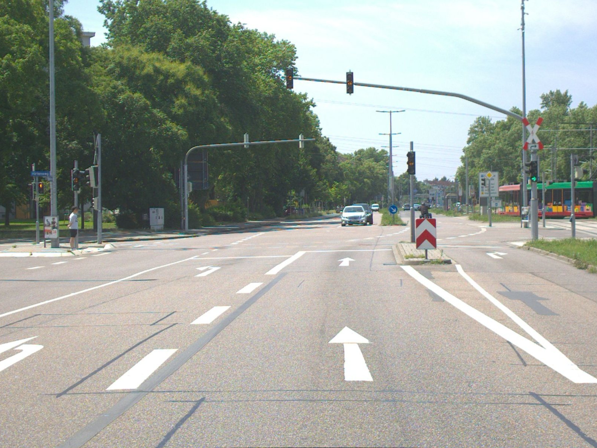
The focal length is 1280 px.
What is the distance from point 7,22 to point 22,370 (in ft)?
200

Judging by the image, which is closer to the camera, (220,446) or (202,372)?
(220,446)

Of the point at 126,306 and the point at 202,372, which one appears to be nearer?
the point at 202,372

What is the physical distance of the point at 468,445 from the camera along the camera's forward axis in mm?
8215

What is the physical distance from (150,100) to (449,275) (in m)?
52.5

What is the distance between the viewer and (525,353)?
13.4 metres

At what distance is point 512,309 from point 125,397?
9.75 m

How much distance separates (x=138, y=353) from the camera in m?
13.5

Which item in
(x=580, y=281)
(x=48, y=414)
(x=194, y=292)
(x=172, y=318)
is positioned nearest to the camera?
(x=48, y=414)

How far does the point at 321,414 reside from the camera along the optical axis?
9376 mm

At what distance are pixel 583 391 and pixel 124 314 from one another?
31.1ft

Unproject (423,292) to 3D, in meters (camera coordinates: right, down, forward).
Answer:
(2.19, 1.19, 22.41)

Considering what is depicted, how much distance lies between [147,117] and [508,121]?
112ft

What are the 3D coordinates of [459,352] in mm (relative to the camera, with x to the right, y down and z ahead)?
(1692, 1346, 13421)

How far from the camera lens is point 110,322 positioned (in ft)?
57.5

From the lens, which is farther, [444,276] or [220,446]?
[444,276]

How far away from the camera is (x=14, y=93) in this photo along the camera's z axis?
76253mm

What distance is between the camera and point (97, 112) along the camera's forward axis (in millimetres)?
75831

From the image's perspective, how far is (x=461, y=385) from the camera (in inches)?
433

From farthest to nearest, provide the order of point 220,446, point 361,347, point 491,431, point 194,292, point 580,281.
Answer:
point 580,281
point 194,292
point 361,347
point 491,431
point 220,446

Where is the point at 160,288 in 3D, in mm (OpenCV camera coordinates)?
(-2659, 1239, 24601)

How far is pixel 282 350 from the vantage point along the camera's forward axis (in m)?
13.6

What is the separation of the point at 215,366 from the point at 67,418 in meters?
2.95
